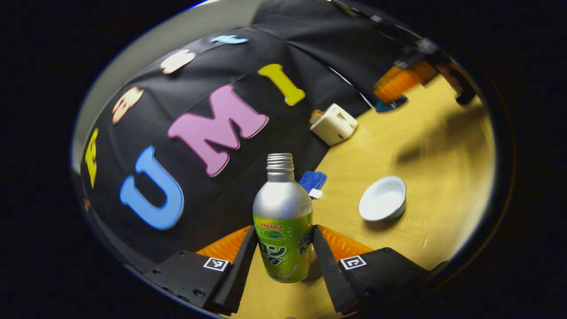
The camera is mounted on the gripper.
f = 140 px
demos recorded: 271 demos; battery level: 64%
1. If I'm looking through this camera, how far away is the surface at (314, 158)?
67.1 centimetres
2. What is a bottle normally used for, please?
A bottle is normally used for holding liquids, such as drinks.
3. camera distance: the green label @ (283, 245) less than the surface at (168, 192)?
yes
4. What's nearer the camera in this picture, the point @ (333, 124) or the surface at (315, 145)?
the point @ (333, 124)
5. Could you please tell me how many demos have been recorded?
So far, 271 demos have been recorded.
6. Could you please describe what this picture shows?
A fisheye view shows a gripper with orange and black fingers around a silver and green bottle, with a white cup, a white dish and a blue object on a wooden table, and colourful letters on a black cloth behind.
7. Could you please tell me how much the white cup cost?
I'm sorry, but the photo doesn't show what the cup cost.
